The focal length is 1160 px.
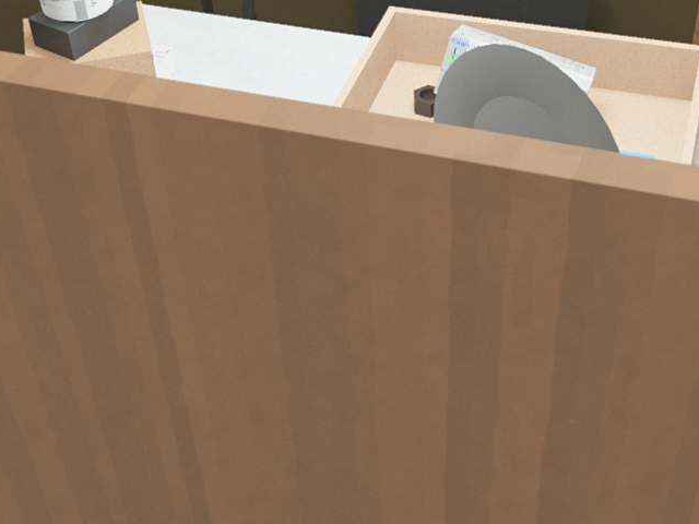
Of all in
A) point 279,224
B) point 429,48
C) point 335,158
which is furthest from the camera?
point 429,48

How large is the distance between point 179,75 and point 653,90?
60.5 cm

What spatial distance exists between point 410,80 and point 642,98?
0.957 feet

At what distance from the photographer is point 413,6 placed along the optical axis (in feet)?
9.198

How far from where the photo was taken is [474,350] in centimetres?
48.0

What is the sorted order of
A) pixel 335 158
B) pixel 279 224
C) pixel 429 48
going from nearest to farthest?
pixel 335 158, pixel 279 224, pixel 429 48

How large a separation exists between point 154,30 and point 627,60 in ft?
2.114

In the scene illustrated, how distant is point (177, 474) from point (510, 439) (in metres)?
0.199

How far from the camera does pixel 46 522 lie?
702 millimetres

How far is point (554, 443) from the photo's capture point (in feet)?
1.644

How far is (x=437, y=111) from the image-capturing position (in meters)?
1.082

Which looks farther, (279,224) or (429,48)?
(429,48)

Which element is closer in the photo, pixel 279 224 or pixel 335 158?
pixel 335 158

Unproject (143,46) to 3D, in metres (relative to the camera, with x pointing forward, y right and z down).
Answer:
(1.400, -0.248, -0.260)

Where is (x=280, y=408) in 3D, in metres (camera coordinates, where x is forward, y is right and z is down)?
(0.551, -0.033, 0.070)

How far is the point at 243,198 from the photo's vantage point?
46.7 centimetres

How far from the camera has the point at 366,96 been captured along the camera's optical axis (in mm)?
1408

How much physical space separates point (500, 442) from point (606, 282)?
0.113 metres

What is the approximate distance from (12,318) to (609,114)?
0.982 m

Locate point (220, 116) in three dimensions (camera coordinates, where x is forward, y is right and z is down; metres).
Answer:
(0.445, -0.050, -0.056)

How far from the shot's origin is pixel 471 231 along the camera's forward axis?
438 mm

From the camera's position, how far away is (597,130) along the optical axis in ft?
3.954
